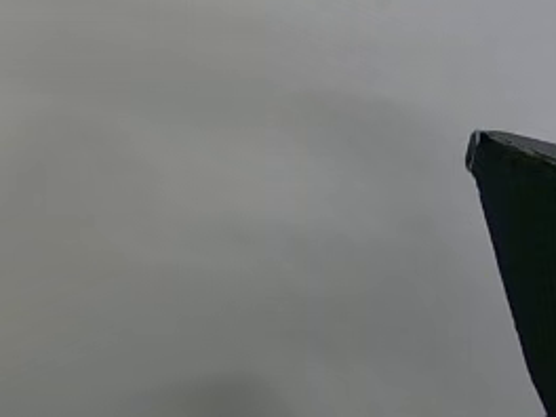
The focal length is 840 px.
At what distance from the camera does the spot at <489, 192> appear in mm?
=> 104 mm
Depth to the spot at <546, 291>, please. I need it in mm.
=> 91 mm
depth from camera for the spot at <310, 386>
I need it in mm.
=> 118 mm
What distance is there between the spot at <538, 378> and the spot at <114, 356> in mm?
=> 54 mm
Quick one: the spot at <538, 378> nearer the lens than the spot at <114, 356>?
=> yes
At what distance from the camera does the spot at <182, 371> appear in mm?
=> 117 mm
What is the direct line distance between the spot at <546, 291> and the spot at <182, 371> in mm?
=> 50 mm
